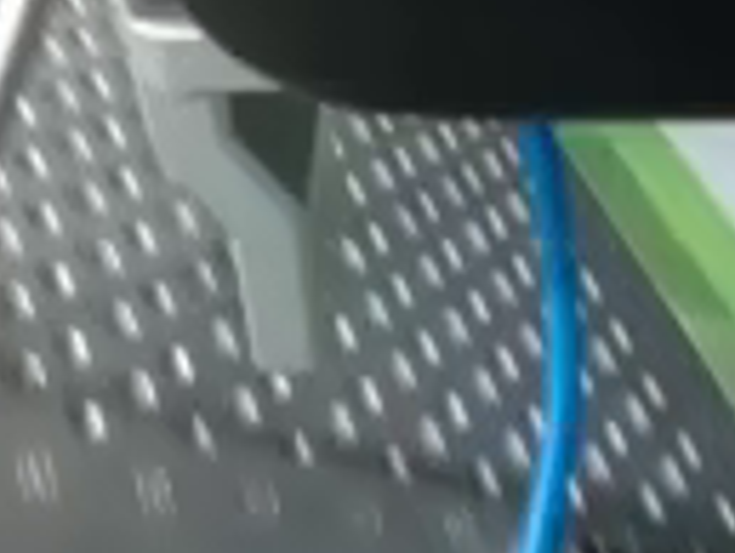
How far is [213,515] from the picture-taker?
29.5 cm

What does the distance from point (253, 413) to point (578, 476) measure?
71mm

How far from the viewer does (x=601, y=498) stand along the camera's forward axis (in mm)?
348

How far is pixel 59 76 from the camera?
0.399 metres

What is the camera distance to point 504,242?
0.426 m

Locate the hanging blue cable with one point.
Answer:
[549,453]

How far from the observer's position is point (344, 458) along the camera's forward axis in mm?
324

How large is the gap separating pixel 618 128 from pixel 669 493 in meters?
0.186

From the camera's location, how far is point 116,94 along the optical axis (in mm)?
404

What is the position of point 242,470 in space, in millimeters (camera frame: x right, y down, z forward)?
(-22, 34, 309)

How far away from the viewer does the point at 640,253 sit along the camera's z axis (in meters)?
0.452

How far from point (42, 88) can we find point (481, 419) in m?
0.125

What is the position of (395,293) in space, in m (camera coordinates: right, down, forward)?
(0.006, 0.004, 0.385)

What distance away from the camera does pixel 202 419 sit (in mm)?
316

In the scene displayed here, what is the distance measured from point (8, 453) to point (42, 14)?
72 mm
